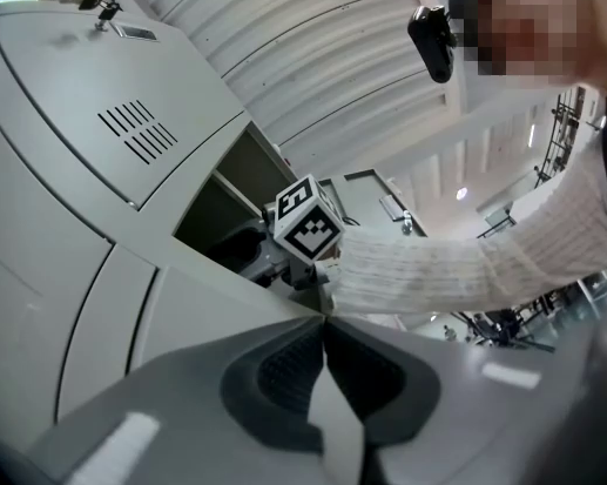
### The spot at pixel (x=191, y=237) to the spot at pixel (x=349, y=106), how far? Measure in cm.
152.0 centimetres

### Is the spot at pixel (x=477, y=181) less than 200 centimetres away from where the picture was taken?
No

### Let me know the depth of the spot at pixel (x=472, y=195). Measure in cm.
392.5 centimetres

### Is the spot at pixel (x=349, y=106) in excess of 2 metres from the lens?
No

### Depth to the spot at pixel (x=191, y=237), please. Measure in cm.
36.5 centimetres

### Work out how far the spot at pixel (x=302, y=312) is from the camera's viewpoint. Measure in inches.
9.0 inches

